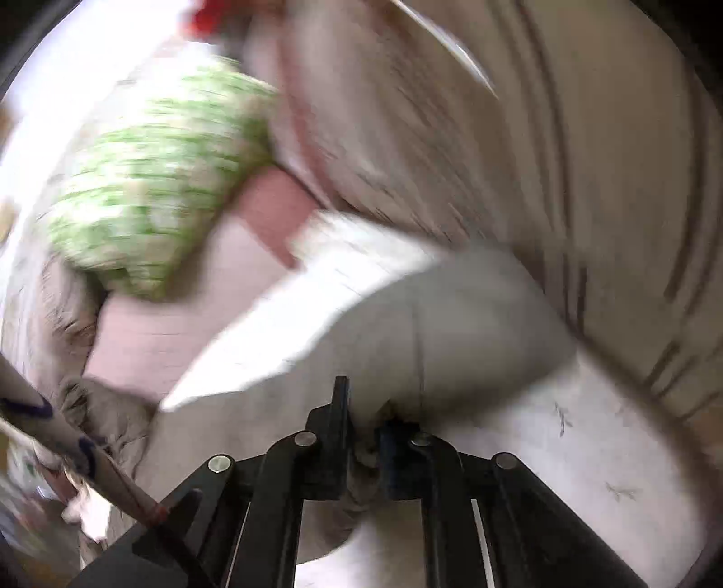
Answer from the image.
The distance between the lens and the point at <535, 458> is 0.115 meters.
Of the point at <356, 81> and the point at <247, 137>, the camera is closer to the point at <356, 81>.
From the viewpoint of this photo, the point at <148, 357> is 0.377 meters away.
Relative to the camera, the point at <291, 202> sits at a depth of 0.375 meters.
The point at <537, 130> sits 0.084 meters from the camera.
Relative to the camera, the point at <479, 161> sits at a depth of 0.132 meters.
